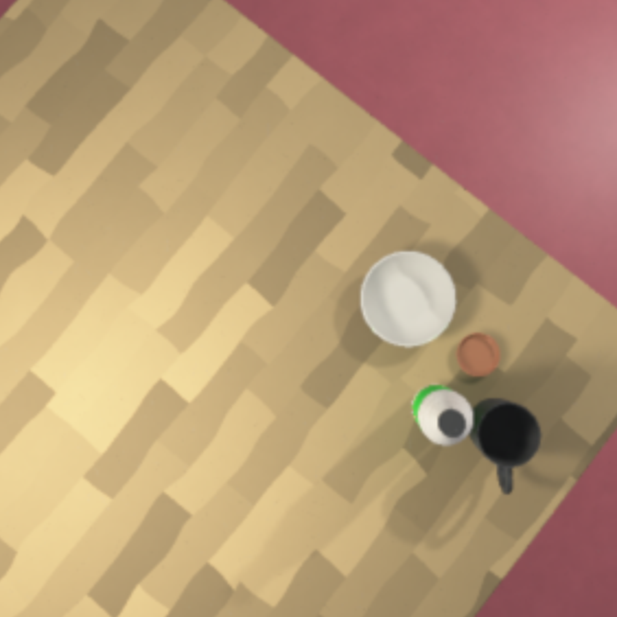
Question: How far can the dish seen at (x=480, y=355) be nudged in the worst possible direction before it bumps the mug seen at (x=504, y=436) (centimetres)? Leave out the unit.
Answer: 3.0

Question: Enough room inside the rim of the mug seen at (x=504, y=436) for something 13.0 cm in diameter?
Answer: No.

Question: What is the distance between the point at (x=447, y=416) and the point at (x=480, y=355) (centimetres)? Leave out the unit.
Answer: 20.7

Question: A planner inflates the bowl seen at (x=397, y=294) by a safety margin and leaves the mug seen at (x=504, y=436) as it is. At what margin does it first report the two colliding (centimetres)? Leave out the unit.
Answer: 10.3

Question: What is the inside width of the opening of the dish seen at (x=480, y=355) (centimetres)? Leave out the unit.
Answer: 5.5

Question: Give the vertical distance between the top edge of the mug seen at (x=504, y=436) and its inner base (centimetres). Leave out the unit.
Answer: 9.0

